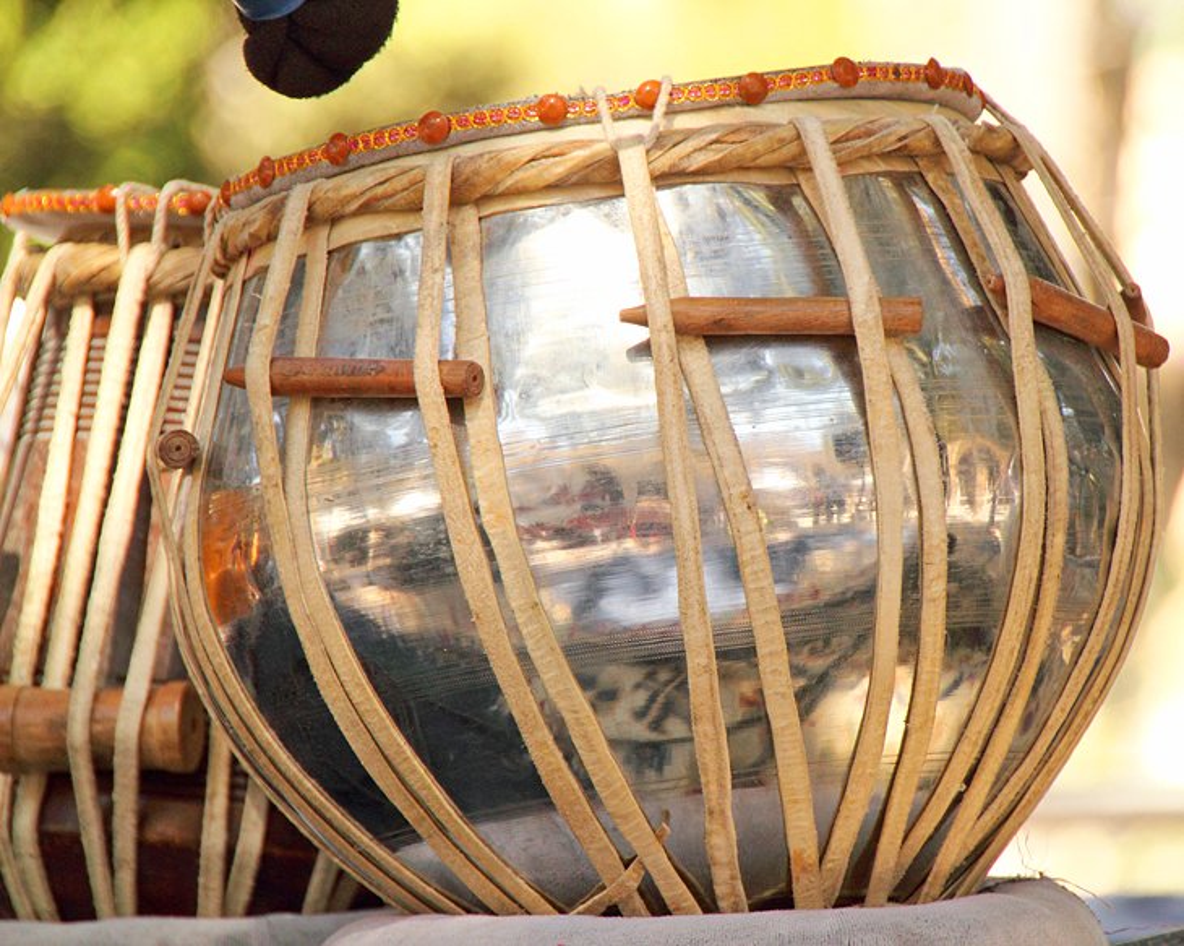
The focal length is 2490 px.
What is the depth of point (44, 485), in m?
0.901
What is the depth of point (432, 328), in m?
0.689
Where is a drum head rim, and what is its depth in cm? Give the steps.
Position in the image: (586, 109)
Edges: (223, 187), (962, 70)
Apparent span = √((962 − 223)² + (187 − 70)²) = 748 px
True span ≈ 21.9 cm
Depth = focal length × true span ÷ apparent span = 2490 × 21.9 ÷ 748 = 72.9 cm
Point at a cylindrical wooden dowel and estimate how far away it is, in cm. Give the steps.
Position in the image: (780, 315)
Edges: (622, 315), (920, 315)
Apparent span = 920 − 622 = 298 px
True span ≈ 8.0 cm
Depth = focal length × true span ÷ apparent span = 2490 × 8.0 ÷ 298 = 66.8 cm
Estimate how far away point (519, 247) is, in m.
0.698
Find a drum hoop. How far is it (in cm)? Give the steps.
Position in the image: (597, 169)
Edges: (221, 221), (1006, 130)
Apparent span = √((1006 − 221)² + (221 − 130)²) = 790 px
True span ≈ 22.3 cm
Depth = focal length × true span ÷ apparent span = 2490 × 22.3 ÷ 790 = 70.3 cm
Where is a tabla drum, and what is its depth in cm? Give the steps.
Position in the image: (670, 489)
Edges: (175, 562), (1157, 432)
Apparent span = √((1157 − 175)² + (562 − 432)²) = 991 px
True span ≈ 27.4 cm
Depth = focal length × true span ÷ apparent span = 2490 × 27.4 ÷ 991 = 68.8 cm
